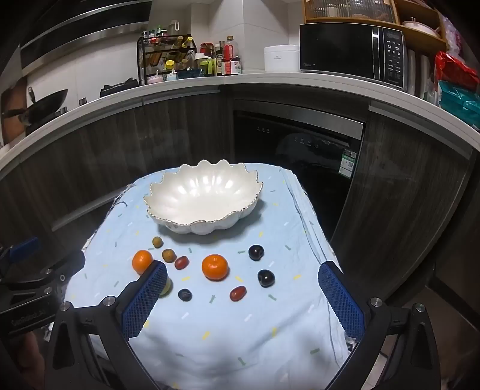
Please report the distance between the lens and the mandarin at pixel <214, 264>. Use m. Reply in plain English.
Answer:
Looking through the camera, the mandarin at pixel <214, 264> is about 0.289 m away.
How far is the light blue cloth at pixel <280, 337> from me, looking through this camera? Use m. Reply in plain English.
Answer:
The distance between the lens and the light blue cloth at pixel <280, 337> is 0.206 m.
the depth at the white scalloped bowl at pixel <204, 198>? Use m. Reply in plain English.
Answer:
Measured from the camera, the white scalloped bowl at pixel <204, 198> is 0.497 m away.
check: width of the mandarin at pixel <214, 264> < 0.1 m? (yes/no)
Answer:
yes
